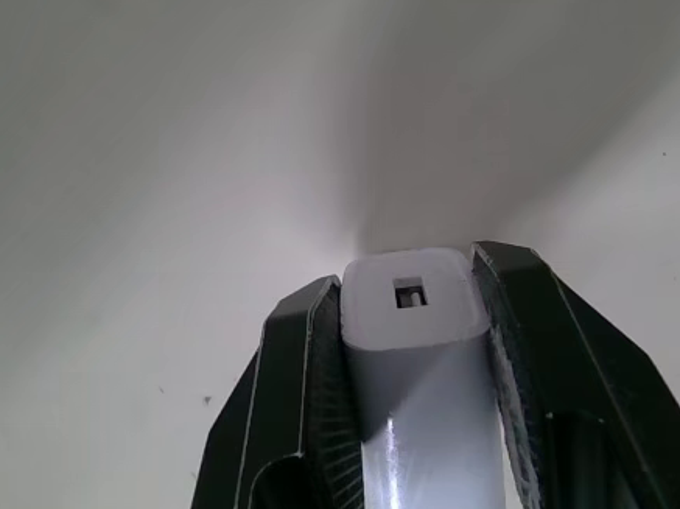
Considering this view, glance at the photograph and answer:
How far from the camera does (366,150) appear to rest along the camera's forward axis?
104mm

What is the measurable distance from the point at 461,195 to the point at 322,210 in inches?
0.96

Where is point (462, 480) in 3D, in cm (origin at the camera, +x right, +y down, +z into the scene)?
(1.8, 3.3, 9.0)

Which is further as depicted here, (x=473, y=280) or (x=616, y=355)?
(x=473, y=280)

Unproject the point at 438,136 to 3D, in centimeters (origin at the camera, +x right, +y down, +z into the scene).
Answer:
(1.6, -2.0, 10.2)

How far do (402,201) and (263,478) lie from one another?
57 mm

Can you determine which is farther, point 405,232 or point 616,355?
point 405,232

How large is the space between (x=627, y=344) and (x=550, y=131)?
0.142 feet

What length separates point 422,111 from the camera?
100 millimetres

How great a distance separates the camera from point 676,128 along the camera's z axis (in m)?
0.10

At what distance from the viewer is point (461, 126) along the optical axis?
3.96 inches

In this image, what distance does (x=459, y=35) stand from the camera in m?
0.10

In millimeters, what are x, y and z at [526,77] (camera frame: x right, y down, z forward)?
(30, -28, 96)

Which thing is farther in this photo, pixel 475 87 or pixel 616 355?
pixel 475 87

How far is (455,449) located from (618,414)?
0.03 m

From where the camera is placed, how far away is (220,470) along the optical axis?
0.211ft

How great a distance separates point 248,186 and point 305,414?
0.05m

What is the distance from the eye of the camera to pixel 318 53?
9.8 cm

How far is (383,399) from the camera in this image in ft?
0.28

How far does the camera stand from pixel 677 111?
3.77 inches
